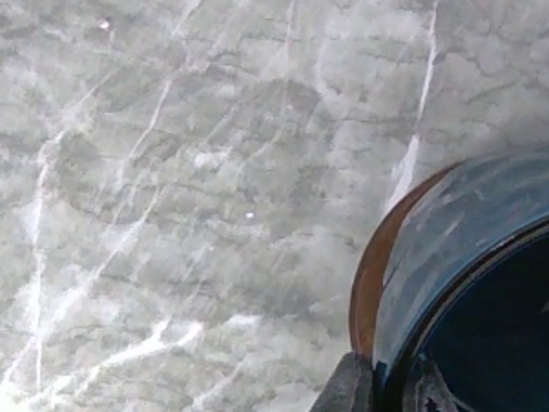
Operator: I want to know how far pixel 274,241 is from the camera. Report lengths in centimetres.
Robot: roughly 21.9 cm
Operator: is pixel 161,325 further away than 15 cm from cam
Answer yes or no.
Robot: yes
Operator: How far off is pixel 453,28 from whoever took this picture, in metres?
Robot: roughly 0.215 m
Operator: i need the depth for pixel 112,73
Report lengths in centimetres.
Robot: roughly 21.9 cm
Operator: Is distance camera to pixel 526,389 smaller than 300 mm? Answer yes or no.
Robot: yes
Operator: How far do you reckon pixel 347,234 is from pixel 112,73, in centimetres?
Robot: roughly 7.4 cm
